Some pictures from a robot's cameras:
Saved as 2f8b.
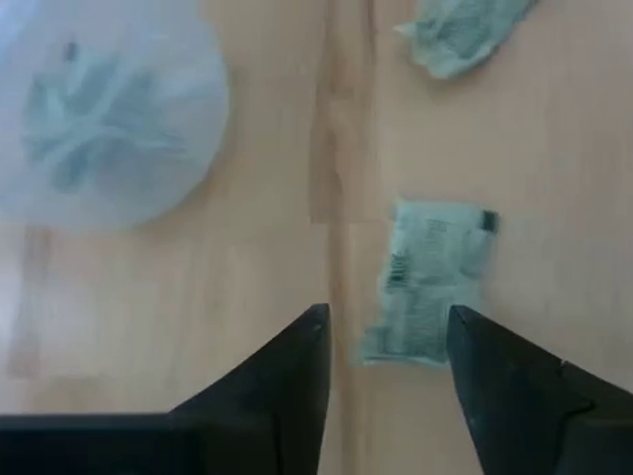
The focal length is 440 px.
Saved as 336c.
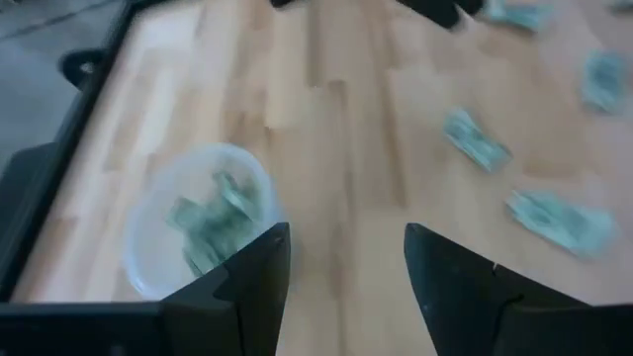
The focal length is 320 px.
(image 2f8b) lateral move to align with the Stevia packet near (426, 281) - 11 millimetres to the right
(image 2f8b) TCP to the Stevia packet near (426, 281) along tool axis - 15 millimetres
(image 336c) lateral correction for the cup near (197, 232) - left
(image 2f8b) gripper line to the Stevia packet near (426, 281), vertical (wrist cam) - 5 millimetres up
